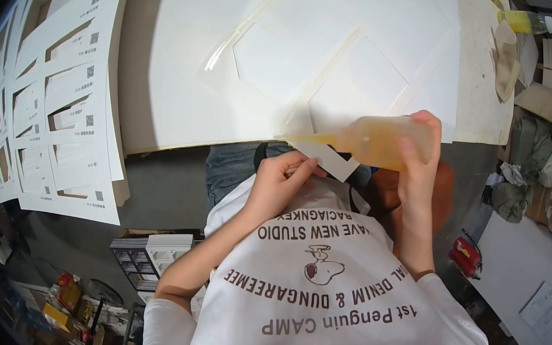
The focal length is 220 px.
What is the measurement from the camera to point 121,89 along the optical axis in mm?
240

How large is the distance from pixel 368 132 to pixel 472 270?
244.8 cm

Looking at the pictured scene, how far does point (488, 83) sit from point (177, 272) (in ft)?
2.260

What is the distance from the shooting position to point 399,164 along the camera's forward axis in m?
0.248

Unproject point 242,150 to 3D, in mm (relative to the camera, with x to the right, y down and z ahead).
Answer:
(-57, -37, 379)

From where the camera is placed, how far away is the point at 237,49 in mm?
241

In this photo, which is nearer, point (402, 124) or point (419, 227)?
point (402, 124)

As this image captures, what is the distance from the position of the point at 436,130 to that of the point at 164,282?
44.6 cm

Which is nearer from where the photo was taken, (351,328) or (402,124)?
(351,328)

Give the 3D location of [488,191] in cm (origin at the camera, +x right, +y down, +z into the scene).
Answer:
(205.8, 15.9, 140.7)

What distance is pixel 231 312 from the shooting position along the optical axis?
175 mm

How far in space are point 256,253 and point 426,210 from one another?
227 millimetres

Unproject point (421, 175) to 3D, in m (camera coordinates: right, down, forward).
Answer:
(0.168, 0.001, 0.218)

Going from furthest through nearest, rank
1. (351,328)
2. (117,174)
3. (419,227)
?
(419,227), (117,174), (351,328)

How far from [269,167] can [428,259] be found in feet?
0.984

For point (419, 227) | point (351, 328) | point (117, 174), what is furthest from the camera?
point (419, 227)

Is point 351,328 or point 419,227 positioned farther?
point 419,227

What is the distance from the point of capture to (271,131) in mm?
282

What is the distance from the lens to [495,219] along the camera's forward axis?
4.188 feet

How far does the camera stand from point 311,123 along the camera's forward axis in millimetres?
280

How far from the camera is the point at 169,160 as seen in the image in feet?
3.346

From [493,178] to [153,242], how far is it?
2745mm

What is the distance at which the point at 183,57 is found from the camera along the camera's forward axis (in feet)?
0.769
